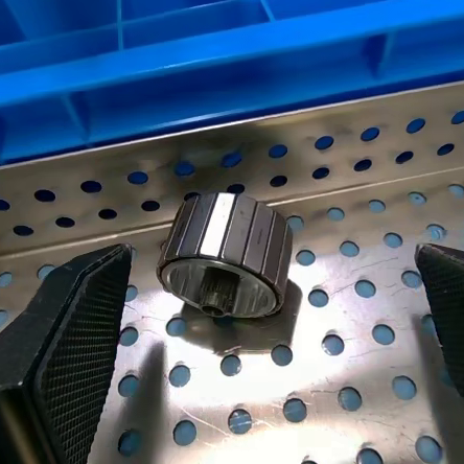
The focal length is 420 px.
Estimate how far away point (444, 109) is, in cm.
11.9
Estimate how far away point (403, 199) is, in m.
0.139
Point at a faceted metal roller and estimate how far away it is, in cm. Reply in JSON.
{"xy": [225, 259], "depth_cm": 9.6}
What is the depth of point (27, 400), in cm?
5.6
